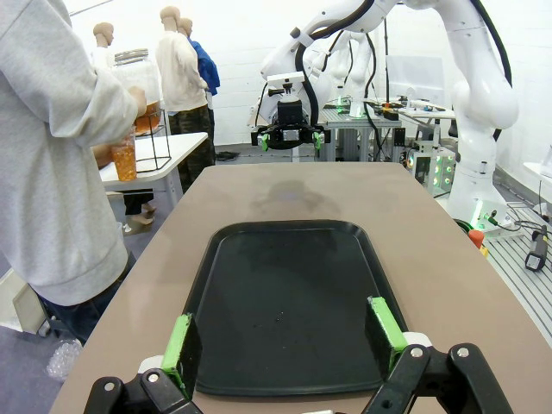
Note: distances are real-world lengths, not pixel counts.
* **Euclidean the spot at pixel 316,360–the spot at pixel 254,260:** 208 mm.
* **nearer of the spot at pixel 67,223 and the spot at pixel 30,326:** The spot at pixel 67,223.
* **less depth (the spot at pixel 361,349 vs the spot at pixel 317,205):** The spot at pixel 361,349.
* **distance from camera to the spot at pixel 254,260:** 484 mm.
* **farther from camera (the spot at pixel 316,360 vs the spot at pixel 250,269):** The spot at pixel 250,269.
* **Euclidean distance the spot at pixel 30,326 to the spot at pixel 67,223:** 1383 mm.
